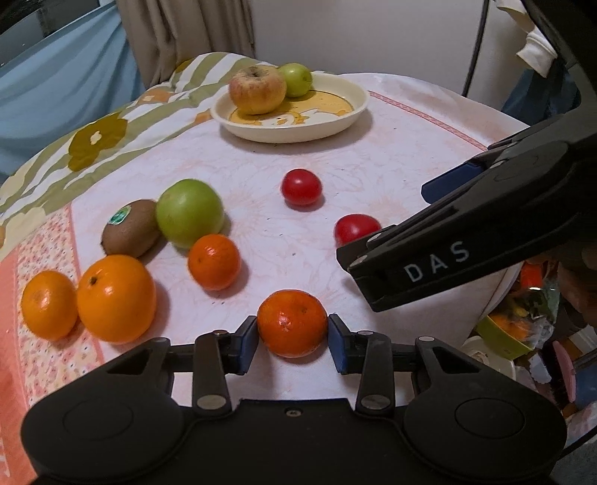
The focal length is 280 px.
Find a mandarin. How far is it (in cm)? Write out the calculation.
Position in the image: (293, 324)
Edge pixels: (257, 325), (327, 322)
Apparent span = √((327 − 257)² + (325 − 322)²) = 70 px
Physical span ≈ 3.6 cm
Distance from the camera = focal length × physical span / apparent span = 280 × 3.6 / 70 = 14.4 cm
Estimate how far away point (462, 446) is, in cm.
4.0
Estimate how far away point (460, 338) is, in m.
0.151
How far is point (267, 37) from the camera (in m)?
1.101
